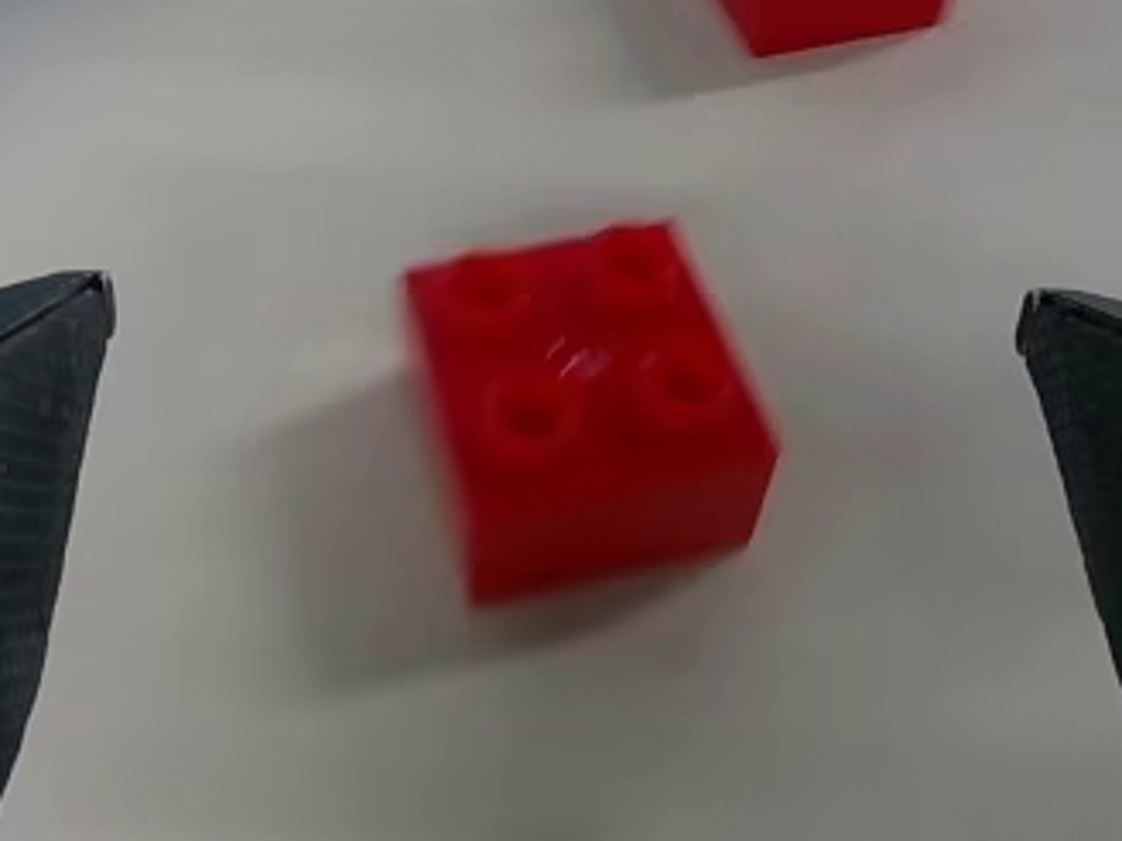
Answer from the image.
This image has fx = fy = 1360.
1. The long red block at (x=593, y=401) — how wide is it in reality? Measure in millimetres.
Something like 30 mm.
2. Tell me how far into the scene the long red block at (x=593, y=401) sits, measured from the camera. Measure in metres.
Depth: 0.137 m.
